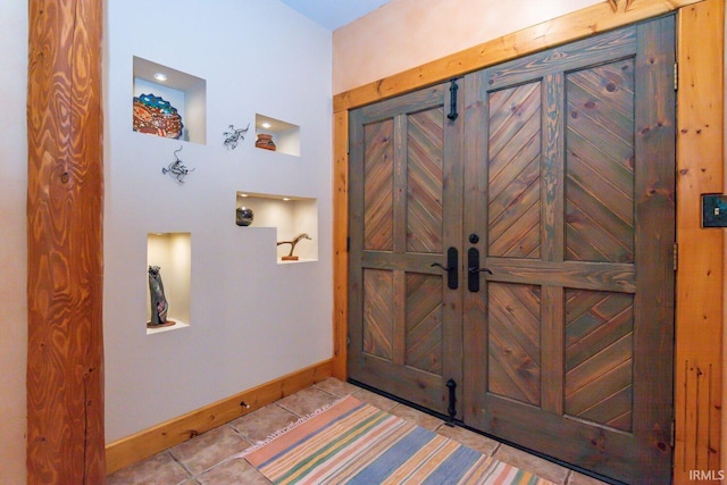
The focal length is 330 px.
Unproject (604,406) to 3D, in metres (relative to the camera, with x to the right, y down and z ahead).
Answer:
(1.23, 0.83, 1.69)

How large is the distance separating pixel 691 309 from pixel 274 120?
2.65 m

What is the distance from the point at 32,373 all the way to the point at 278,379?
1.41m

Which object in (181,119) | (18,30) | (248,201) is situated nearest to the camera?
(18,30)

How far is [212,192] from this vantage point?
6.86 feet

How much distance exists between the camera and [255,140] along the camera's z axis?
231cm

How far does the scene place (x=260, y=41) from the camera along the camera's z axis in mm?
2357

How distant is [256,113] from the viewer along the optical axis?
2344mm

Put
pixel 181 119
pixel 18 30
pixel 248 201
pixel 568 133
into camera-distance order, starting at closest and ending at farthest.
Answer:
pixel 18 30
pixel 568 133
pixel 181 119
pixel 248 201

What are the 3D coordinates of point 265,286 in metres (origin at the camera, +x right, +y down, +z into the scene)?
(-0.71, 0.32, 2.40)

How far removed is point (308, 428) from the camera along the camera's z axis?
2.12 meters

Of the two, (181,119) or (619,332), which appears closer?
(619,332)

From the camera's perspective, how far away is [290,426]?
84.1 inches

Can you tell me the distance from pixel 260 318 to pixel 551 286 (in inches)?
73.6

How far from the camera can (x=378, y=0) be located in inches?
96.5

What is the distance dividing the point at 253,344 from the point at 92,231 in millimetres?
1227

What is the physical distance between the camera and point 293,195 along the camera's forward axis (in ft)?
8.51

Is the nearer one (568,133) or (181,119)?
(568,133)

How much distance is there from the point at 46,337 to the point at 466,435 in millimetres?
2210

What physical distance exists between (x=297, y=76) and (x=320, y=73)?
26 centimetres

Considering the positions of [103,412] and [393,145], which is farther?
[393,145]

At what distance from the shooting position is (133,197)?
5.80ft

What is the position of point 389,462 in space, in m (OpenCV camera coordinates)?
(0.14, 1.20, 1.81)
